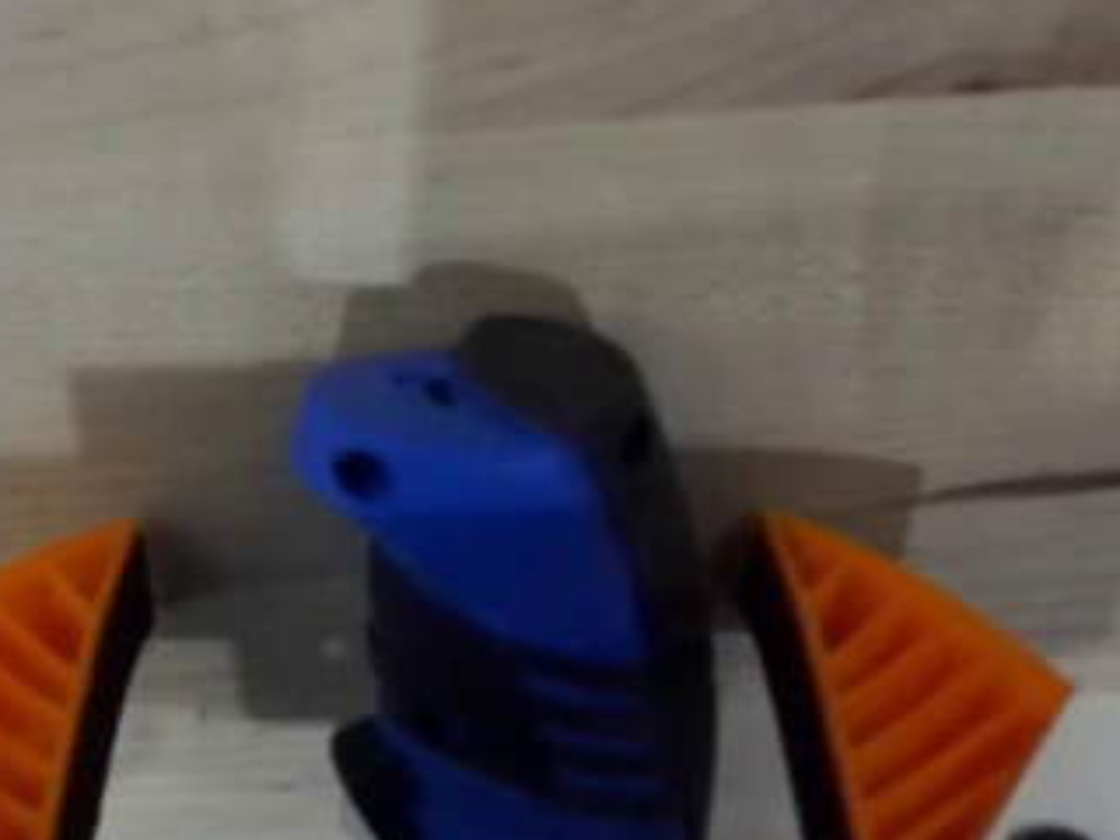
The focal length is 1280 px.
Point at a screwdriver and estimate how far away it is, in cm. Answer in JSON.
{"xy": [530, 771], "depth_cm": 15.9}
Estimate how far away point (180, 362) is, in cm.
18.2
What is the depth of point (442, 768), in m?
0.166
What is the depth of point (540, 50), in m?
0.159
